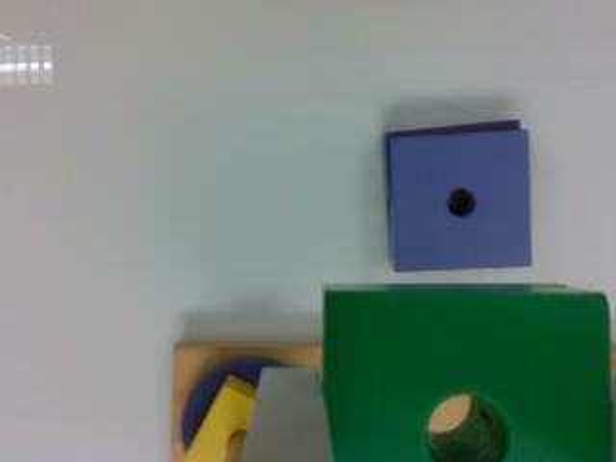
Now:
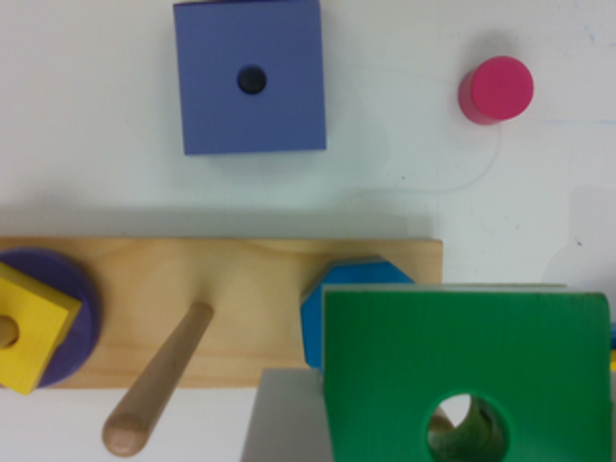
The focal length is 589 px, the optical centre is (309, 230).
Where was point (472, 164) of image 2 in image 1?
out of view
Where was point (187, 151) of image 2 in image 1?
[398, 268]
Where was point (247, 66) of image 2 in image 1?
[457, 190]
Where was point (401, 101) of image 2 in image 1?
[591, 213]
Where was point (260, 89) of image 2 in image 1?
[469, 211]
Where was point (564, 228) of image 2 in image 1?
out of view
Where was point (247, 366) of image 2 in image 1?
out of view
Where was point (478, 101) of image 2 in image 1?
out of view
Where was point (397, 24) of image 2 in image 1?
[588, 141]
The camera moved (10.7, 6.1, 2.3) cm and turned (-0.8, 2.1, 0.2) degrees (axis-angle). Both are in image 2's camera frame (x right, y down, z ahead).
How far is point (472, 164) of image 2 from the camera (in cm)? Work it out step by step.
Same point in image 1: out of view, so can't triangulate
Depth by eye ≈ 35.8 cm
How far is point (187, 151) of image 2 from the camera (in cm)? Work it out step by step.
Same point in image 1: (398, 268)
Lens distortion: small
Without the rotation = (398, 268) rotated by (0.8, -2.1, -0.2) degrees = (376, 259)
Shift in x = 376 - 187 = 189 px
Pixels from centre = 376 - 309 = 67 px
Depth = (focal length * move right - pixels from centre * move ahead) / shift = (589 * 10.7 - 67 * 2.3) / 189 = (6302.3 - 154.1) / 189 = 6148.2 / 189 = 32.5 cm
